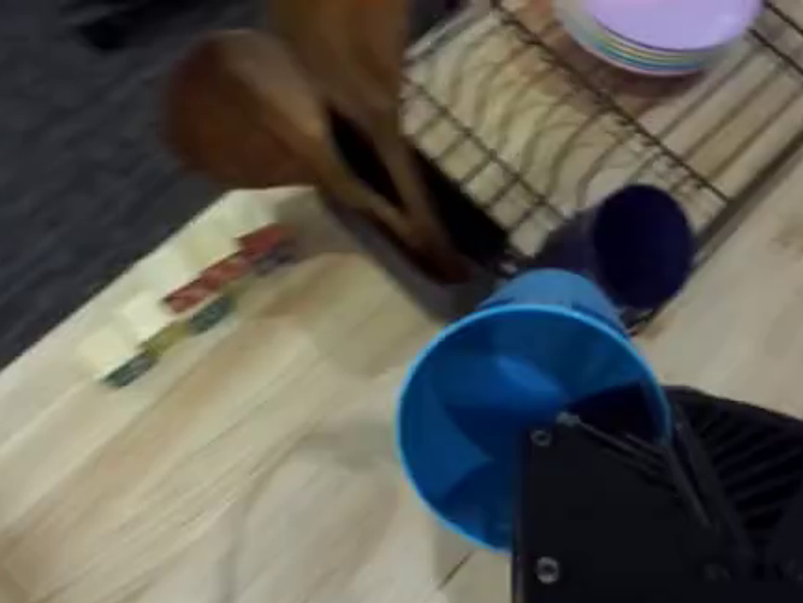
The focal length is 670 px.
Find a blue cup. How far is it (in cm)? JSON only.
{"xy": [625, 242], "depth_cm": 45.6}
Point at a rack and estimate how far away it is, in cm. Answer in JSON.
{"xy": [548, 128], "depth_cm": 56.2}
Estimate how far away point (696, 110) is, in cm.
58.3
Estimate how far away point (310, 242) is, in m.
0.511
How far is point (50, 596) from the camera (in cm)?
41.9
